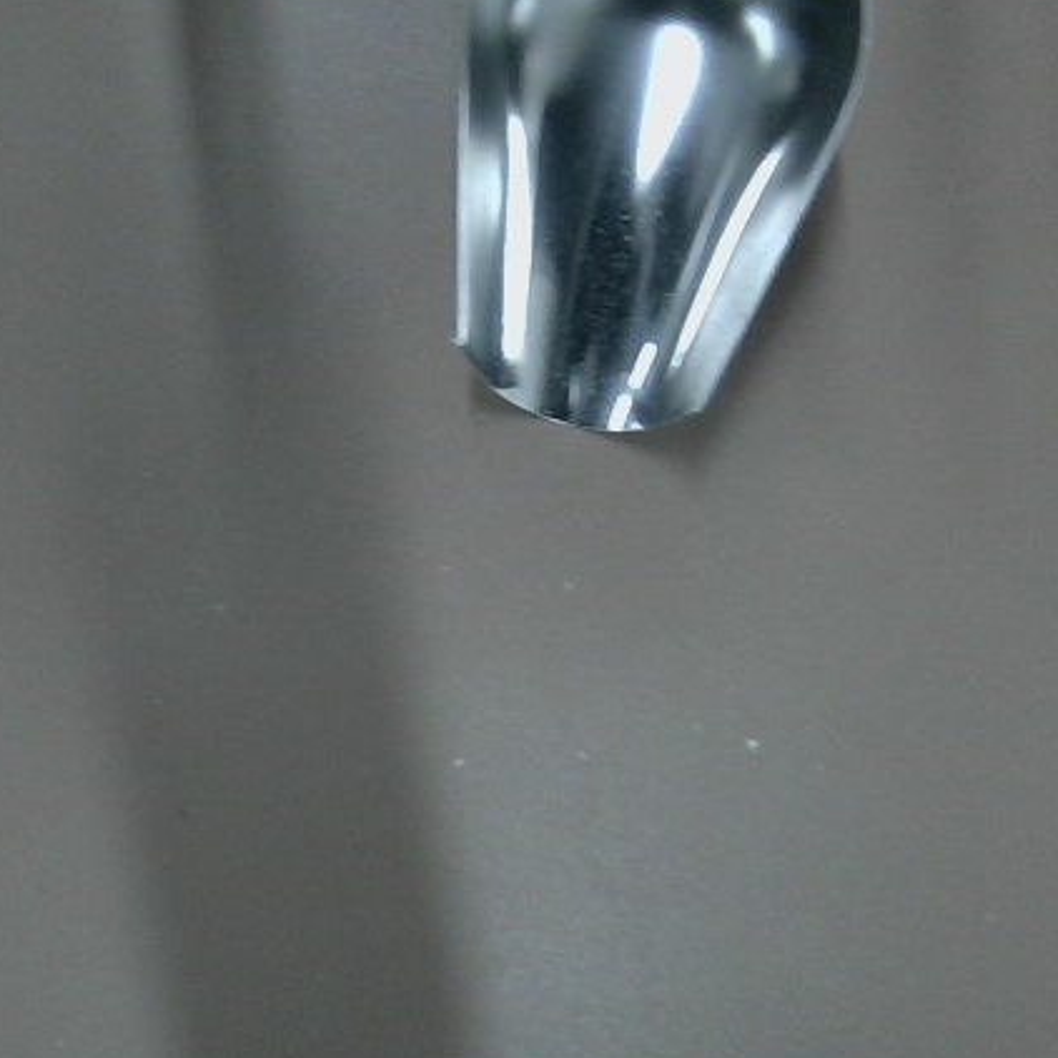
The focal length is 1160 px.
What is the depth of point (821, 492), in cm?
32.8
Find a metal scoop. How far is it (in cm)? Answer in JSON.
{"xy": [663, 166], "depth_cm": 31.6}
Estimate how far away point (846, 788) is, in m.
0.332
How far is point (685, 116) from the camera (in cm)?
31.4
